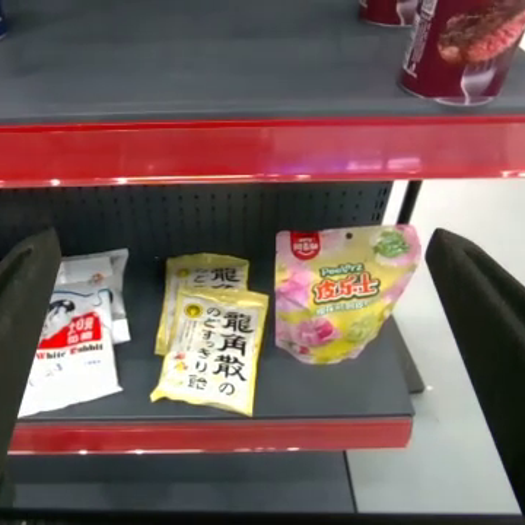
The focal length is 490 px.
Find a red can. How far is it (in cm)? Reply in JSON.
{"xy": [465, 29], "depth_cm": 28.2}
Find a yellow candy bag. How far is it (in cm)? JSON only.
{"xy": [210, 359], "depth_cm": 65.2}
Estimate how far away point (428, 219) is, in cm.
176.8
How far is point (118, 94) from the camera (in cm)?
33.6
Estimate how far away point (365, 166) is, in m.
0.319
